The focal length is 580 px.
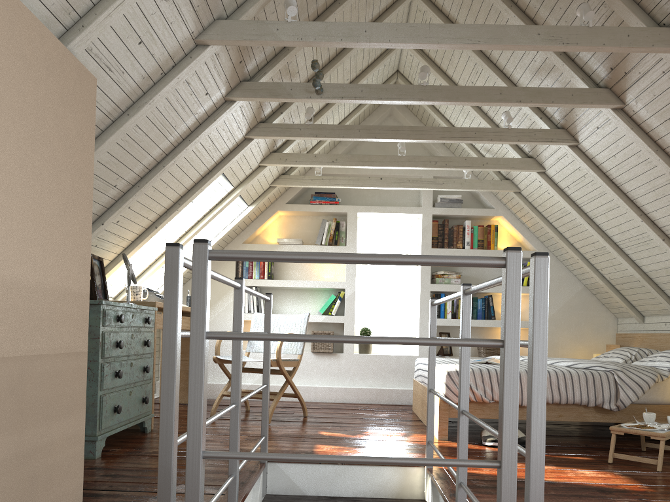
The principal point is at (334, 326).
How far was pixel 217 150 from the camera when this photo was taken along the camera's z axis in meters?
3.54

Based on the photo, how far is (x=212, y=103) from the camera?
302cm

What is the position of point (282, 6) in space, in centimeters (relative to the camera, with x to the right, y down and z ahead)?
(-25, -153, 276)

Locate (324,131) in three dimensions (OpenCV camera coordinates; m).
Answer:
(-0.06, -1.24, 3.65)

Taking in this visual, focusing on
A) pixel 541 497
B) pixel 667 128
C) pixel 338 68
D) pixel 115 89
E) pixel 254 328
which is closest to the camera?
pixel 541 497

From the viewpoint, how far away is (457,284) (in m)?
5.35

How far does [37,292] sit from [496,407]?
2673 mm

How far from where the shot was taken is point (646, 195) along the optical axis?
3.48 meters

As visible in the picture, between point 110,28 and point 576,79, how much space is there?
2.36 m

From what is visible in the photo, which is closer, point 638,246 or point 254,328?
point 638,246

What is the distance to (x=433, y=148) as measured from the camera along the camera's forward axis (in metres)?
5.40

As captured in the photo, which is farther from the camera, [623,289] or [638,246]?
[623,289]

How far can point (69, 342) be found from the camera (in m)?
1.95

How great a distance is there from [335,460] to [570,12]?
269cm

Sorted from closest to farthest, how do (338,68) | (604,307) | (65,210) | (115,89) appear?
(65,210) → (115,89) → (338,68) → (604,307)

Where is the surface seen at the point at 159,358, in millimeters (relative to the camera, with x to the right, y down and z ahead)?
(-1641, 308, 5396)

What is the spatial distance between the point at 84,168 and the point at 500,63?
8.96 feet

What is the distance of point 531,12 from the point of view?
3031 millimetres

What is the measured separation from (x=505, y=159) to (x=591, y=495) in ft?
8.79

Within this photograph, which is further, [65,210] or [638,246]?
[638,246]

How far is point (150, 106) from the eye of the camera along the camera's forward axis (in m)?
2.54

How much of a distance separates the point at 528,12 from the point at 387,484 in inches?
102

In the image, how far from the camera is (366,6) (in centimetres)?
343
